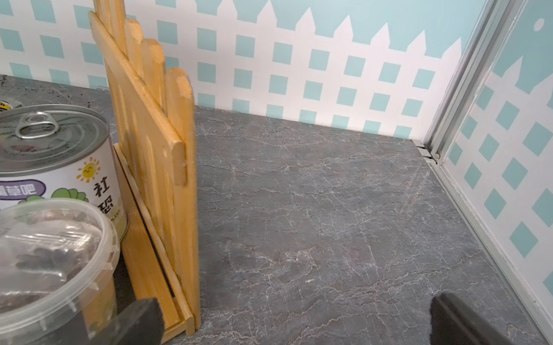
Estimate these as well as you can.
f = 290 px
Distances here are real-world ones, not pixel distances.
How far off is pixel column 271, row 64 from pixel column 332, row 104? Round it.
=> about 13cm
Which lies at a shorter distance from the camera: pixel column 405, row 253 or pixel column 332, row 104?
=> pixel column 405, row 253
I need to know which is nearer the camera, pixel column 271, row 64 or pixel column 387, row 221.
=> pixel column 387, row 221
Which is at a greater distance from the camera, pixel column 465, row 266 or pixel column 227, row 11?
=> pixel column 227, row 11
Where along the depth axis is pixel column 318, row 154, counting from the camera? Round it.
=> about 41cm
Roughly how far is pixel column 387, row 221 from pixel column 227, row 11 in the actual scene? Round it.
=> about 37cm
